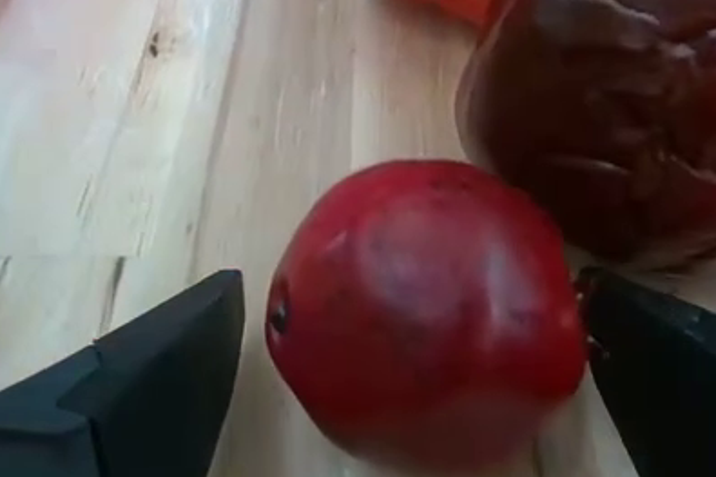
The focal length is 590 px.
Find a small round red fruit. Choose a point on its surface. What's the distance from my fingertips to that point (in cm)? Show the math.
Where the fingertips would meet: pixel (418, 293), depth ~ 11.0 cm
Small round red fruit: pixel (426, 303), depth ~ 7.5 cm
Ahead = object depth - fingertip depth = 7.5 - 11.0 = -3.5 cm
Right of the fingertips ~ -0.2 cm
Down from the fingertips ~ -0.5 cm
Total distance = sqrt(ahead**2 + right**2 + down**2) = sqrt((-3.5)**2 + (-0.2)**2 + (-0.5)**2) = 3.5 cm
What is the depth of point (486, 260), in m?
0.08
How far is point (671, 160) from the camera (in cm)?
8.4
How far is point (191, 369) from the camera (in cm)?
8.0
